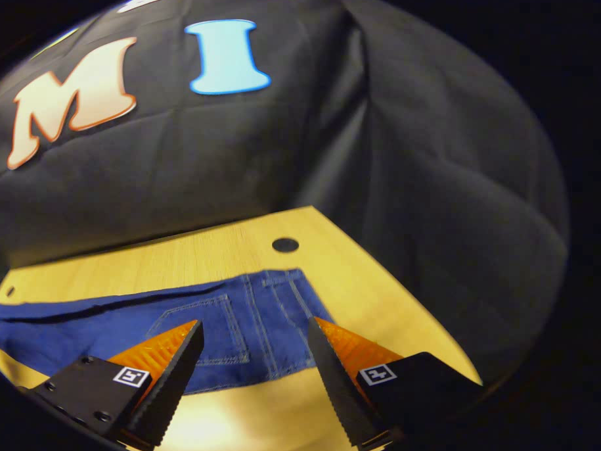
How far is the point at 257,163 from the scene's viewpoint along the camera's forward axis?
466 millimetres

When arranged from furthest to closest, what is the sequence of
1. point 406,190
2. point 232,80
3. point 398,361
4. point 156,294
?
1. point 406,190
2. point 232,80
3. point 156,294
4. point 398,361

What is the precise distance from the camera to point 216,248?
39.7 cm

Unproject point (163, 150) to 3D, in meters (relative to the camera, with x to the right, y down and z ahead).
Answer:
(-0.270, -0.181, 0.339)

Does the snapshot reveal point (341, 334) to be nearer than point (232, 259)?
Yes

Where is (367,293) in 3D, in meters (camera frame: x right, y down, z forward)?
(0.113, 0.121, 0.314)

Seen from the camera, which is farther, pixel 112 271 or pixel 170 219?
pixel 170 219

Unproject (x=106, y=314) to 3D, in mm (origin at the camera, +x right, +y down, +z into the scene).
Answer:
(-290, 157, 189)

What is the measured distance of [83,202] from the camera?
0.28 metres

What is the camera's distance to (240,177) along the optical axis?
462mm

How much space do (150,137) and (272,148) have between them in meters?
0.28

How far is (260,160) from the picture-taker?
46.6cm

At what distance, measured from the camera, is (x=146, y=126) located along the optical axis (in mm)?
293

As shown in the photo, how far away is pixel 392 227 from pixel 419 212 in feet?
0.34

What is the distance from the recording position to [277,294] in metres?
0.30

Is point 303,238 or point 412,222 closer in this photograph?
point 303,238

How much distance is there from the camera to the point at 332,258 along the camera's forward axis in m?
0.40

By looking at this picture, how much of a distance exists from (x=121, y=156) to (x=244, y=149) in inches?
10.86

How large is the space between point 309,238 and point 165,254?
309 mm

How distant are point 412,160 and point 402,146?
5.2 cm

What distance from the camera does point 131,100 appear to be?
24.2cm

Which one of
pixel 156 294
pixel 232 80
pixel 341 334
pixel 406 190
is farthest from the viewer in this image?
pixel 406 190

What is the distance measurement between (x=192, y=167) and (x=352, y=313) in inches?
17.06
